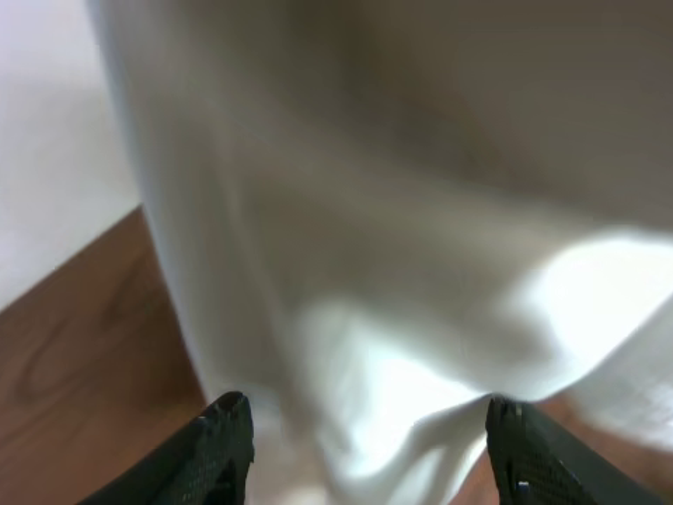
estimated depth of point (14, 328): 52.8 centimetres
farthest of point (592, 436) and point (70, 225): Point (70, 225)
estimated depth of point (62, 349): 51.3 centimetres
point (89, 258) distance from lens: 58.3 centimetres
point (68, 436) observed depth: 46.1 centimetres
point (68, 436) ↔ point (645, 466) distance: 57.3 centimetres
